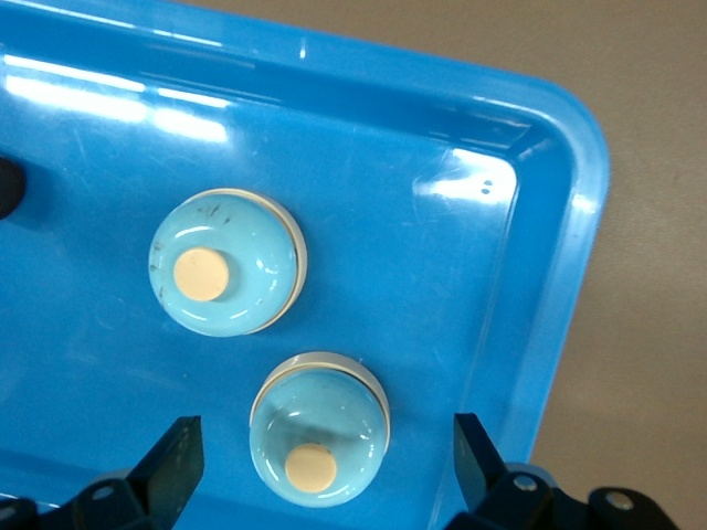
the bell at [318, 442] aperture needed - 6 centimeters
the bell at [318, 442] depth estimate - 16 centimeters
